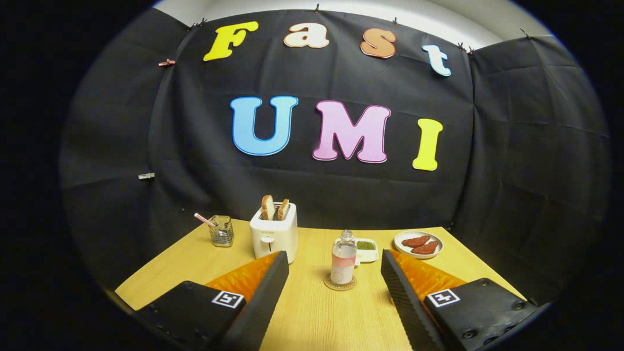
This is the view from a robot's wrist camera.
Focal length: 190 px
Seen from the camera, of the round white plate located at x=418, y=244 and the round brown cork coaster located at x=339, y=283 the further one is the round white plate.
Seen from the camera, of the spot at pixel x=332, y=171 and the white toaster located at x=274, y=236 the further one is the spot at pixel x=332, y=171.
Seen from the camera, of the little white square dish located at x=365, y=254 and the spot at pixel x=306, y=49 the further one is the spot at pixel x=306, y=49.
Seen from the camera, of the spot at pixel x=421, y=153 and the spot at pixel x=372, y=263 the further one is the spot at pixel x=421, y=153.
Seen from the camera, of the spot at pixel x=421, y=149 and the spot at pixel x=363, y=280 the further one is the spot at pixel x=421, y=149.
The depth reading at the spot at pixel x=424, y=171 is 86.9 cm.
